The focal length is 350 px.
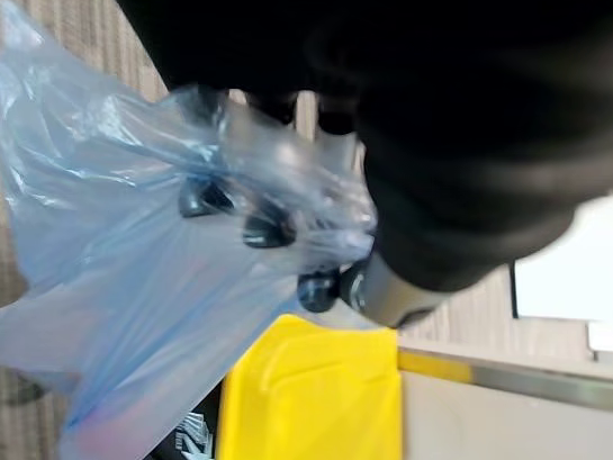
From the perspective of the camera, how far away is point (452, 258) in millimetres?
67

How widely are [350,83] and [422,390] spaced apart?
1.953ft

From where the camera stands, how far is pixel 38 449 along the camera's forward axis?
0.53 metres

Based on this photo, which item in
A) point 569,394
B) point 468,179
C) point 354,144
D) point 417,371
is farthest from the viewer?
point 417,371

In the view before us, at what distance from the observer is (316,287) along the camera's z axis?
127 mm

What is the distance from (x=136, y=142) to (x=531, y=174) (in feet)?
0.41

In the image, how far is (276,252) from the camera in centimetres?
13.4

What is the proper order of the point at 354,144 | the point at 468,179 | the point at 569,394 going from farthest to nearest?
the point at 569,394
the point at 354,144
the point at 468,179

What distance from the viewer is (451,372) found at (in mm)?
517

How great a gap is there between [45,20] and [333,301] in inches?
28.21

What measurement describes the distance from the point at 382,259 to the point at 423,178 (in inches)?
1.22

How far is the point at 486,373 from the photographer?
483 millimetres

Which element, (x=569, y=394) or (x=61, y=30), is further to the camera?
(x=61, y=30)

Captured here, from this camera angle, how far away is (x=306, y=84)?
8.0 cm

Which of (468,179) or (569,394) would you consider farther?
(569,394)

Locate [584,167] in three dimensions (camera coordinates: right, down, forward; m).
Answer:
(0.040, -0.009, 0.049)

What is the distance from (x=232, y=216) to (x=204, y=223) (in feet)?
0.05

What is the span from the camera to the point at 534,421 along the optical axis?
44.2cm

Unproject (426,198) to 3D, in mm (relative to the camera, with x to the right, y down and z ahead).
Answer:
(21, -5, 59)

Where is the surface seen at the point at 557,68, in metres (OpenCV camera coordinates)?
(0.030, -0.019, 0.041)

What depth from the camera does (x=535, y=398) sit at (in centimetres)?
44.1

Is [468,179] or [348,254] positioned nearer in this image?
[468,179]

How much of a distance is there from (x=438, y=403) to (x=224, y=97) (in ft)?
1.92
